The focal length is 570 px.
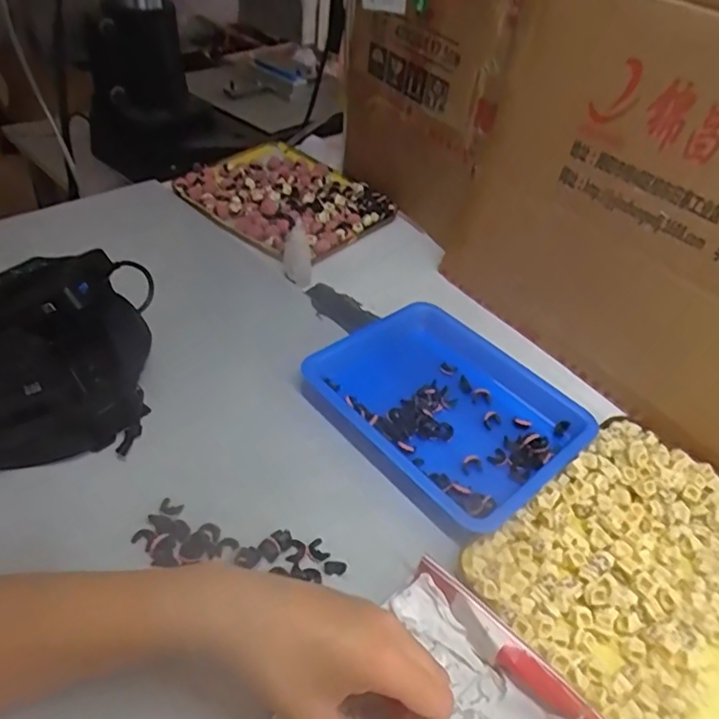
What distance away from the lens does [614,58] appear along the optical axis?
0.460m

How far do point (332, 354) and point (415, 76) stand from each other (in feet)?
1.071

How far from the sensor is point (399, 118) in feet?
2.175

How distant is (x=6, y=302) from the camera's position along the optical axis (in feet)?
1.420

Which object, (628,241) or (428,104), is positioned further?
(428,104)

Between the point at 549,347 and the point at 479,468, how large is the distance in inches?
7.20

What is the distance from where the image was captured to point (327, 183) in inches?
30.04

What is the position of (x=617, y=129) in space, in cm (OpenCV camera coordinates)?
(21.6, -19.3, 47.8)

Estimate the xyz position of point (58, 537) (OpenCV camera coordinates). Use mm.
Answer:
(-241, 143, 458)

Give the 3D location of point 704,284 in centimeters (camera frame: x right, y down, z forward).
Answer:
(28.3, -6.2, 46.9)

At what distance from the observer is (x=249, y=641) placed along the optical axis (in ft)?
0.926

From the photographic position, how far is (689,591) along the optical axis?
0.403 metres

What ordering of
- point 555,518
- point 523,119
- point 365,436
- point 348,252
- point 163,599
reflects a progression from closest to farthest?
point 163,599 → point 555,518 → point 365,436 → point 523,119 → point 348,252

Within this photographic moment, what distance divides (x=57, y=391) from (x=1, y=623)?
0.187 m

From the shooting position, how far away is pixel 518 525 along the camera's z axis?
415 mm

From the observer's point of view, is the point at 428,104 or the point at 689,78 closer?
the point at 689,78

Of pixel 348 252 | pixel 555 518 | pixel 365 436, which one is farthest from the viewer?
pixel 348 252

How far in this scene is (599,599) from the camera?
388 millimetres

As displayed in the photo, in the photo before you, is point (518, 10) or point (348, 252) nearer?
point (518, 10)

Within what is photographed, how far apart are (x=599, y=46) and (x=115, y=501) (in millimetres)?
539

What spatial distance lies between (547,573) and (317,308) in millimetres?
340

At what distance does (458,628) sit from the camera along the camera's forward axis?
1.216ft

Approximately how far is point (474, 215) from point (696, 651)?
42.4 centimetres
